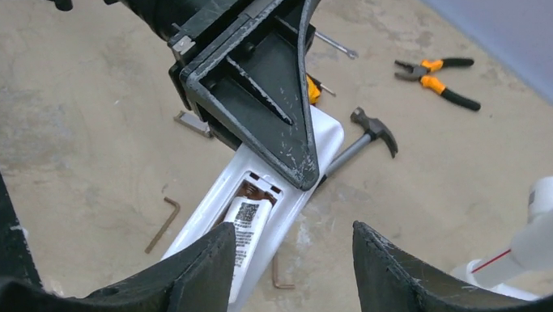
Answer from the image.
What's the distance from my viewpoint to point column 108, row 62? That's 506 mm.
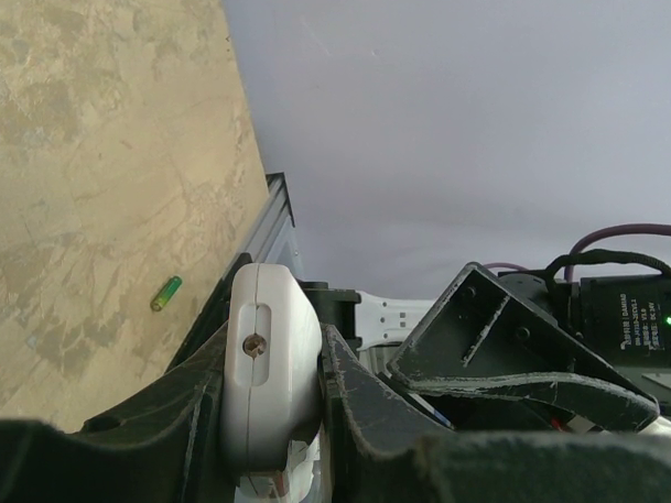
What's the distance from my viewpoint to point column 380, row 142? That's 703 mm.
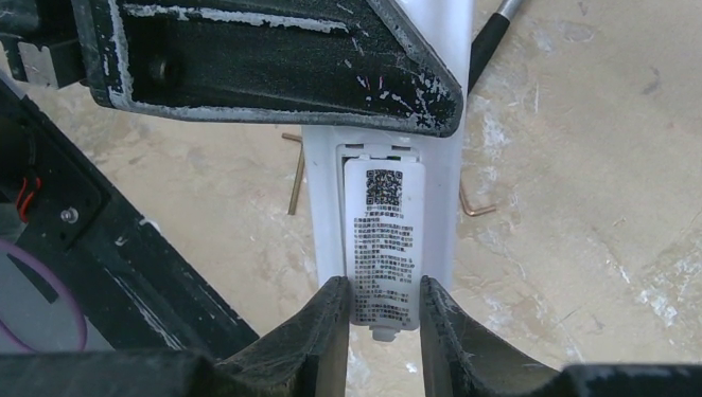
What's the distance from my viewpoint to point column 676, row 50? That's 286 mm.
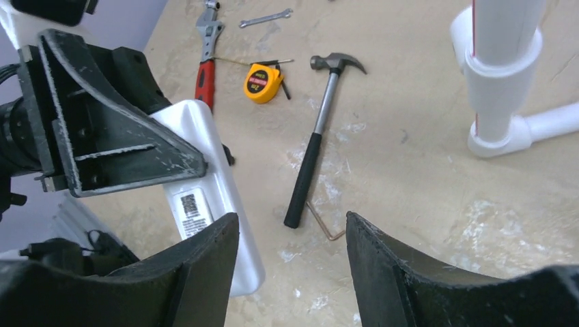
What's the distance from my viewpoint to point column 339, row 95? That's 405 mm.
